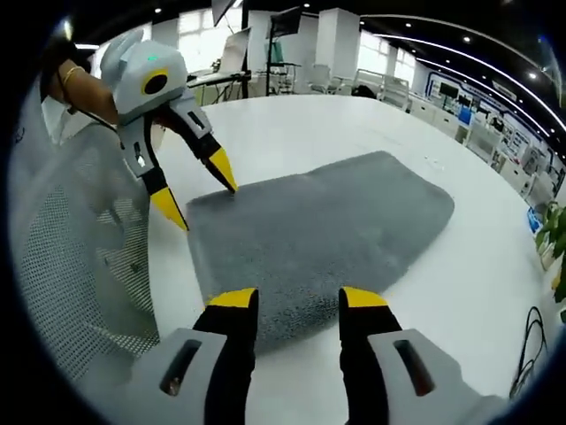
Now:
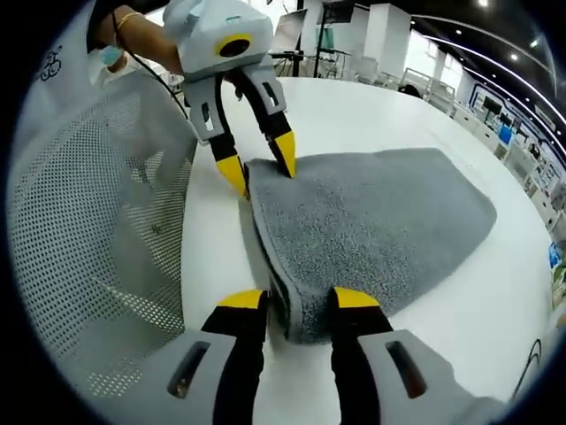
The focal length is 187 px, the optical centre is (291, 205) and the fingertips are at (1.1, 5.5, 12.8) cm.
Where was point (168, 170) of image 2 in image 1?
[133, 213]
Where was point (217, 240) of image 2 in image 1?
[176, 273]
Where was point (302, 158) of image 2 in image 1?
[242, 187]
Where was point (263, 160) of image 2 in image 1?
[208, 195]
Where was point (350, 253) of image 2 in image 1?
[293, 273]
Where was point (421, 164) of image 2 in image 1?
[365, 172]
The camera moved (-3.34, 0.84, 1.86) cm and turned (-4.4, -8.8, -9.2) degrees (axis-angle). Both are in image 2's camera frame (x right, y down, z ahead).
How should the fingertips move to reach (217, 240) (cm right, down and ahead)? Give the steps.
Match in image 1: (176, 273)
Lens distortion: too large to triangulate
Estimated depth ≈ 15.3 cm
Right of the camera ≈ -6.5 cm
Down from the camera ≈ 3.0 cm
Offset = (right, down, depth) - fingertips = (-6.5, 3.0, 15.3) - (1.1, 5.5, 12.8) = (-7.6, -2.5, 2.5) cm
If I closed now, would that point be between the fingertips? no
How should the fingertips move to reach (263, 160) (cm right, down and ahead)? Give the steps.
Match in image 1: (208, 195)
Lens distortion: too large to triangulate
Estimated depth ≈ 20.3 cm
Right of the camera = (x - centre x) × depth / focal length = (263 - 291) × 20.3 / 187 = -3.0 cm
Down from the camera = (y - centre y) × depth / focal length = (160 - 205) × 20.3 / 187 = -4.9 cm
Offset = (right, down, depth) - fingertips = (-3.0, -4.9, 20.3) - (1.1, 5.5, 12.8) = (-4.1, -10.4, 7.5) cm
If I closed now, would that point be between the fingertips? no
